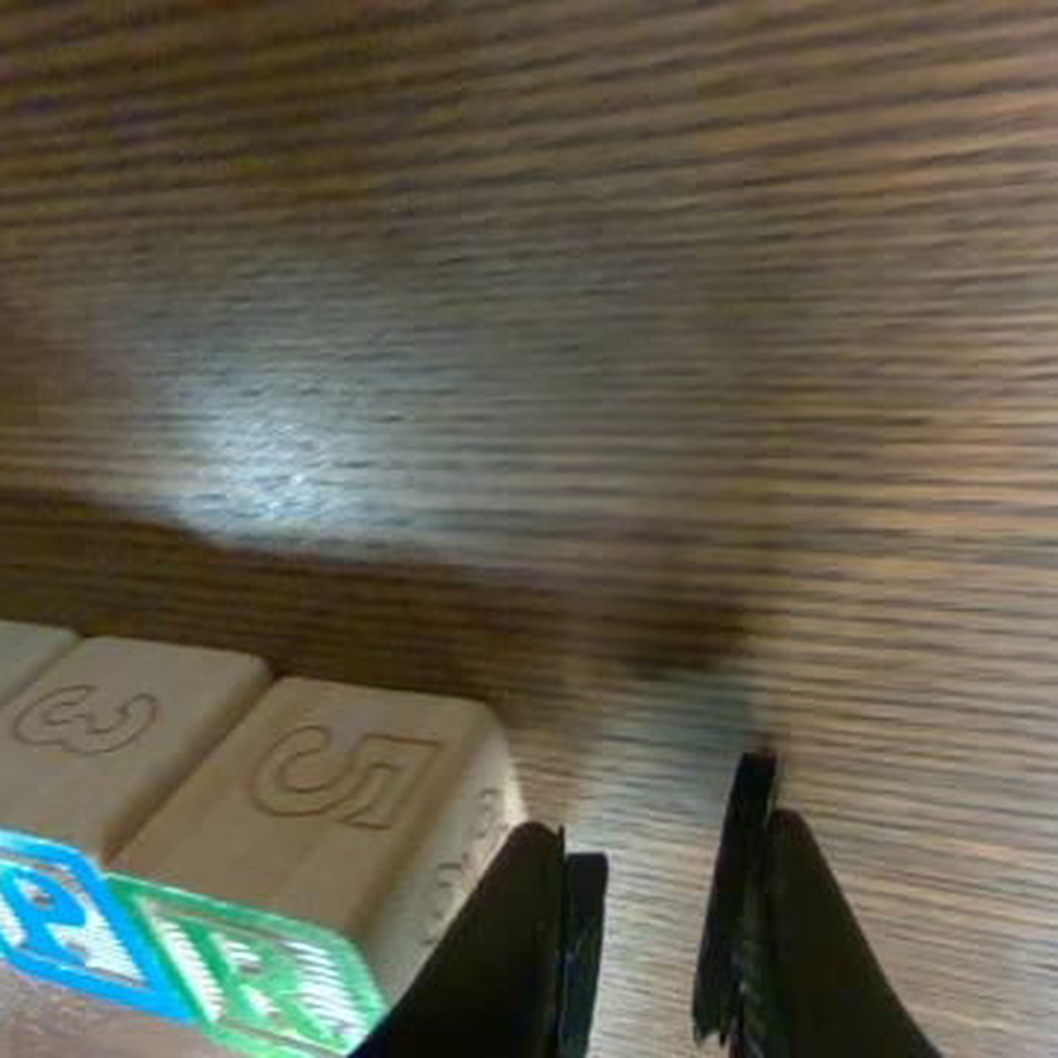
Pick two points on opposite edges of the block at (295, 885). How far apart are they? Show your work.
Actual size ≈ 4.3 cm
Edge pixels: (189, 1001), (463, 702)
Size in the image = √((463 - 189)² + (1001 - 702)²) = 406 px
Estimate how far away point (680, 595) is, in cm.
8.9
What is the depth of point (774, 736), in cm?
9.5
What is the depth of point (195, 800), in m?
0.100
